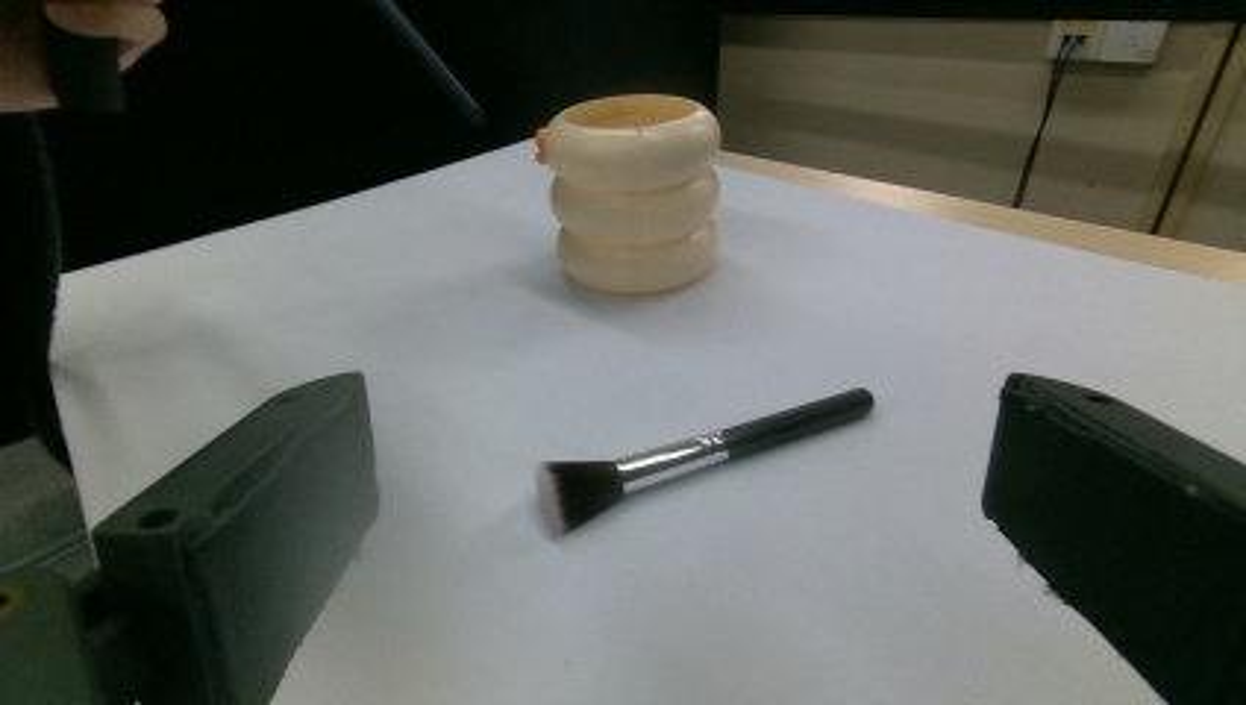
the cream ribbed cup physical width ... 96 millimeters
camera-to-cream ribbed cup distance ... 345 millimeters
